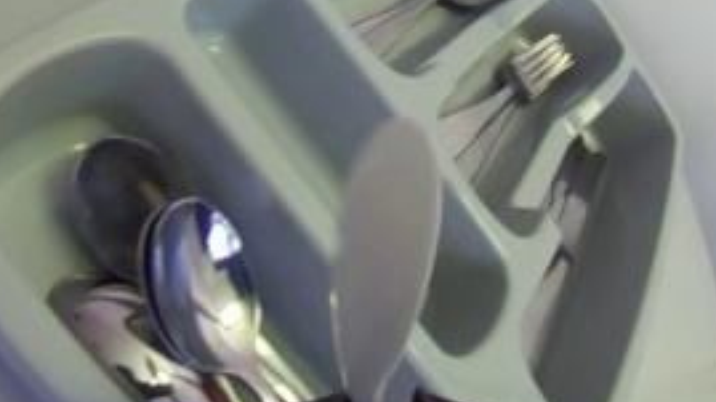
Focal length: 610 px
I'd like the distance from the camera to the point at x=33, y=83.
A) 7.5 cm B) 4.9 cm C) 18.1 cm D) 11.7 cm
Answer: D
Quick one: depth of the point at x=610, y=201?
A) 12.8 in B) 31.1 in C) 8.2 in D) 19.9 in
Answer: A
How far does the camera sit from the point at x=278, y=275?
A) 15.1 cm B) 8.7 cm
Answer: A
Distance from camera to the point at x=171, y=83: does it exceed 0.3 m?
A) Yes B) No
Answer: B
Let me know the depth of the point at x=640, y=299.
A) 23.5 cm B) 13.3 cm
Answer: A
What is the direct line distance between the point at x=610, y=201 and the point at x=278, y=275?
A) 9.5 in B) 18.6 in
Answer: A
